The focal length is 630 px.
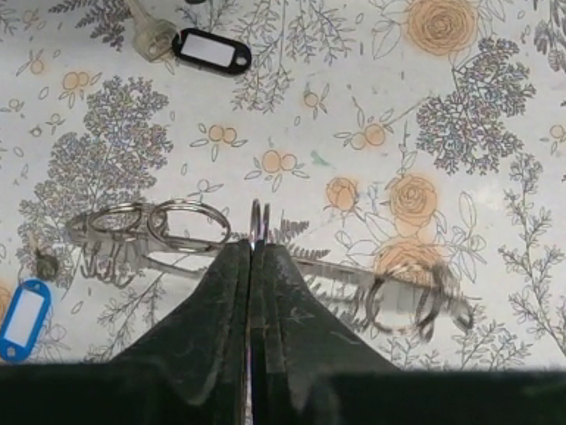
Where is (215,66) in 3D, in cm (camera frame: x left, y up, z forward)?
(4.0, 8.6, 36.7)

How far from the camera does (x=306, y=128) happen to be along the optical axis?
365 mm

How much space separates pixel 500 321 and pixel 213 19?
0.782 ft

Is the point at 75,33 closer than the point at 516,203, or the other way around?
the point at 516,203

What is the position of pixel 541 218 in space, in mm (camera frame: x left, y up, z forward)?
(-143, -3, 352)

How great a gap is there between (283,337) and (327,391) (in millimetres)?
55

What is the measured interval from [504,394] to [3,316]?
1.234 ft

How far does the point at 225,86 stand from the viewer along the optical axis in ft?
1.216

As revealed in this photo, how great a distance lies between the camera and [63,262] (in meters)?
0.365

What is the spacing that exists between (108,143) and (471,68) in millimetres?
217

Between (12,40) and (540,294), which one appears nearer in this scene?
(540,294)

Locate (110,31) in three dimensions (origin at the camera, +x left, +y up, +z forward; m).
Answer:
(0.106, 0.111, 0.379)

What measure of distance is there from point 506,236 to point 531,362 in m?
0.068

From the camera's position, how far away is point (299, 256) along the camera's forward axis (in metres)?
0.357

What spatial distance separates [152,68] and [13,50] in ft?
0.292

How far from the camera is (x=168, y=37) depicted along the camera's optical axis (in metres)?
0.376

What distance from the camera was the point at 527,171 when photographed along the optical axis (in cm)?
35.5

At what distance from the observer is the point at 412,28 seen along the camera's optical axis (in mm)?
368

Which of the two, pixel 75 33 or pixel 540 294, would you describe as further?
pixel 75 33

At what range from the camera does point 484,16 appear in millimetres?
366

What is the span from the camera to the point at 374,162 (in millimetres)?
361
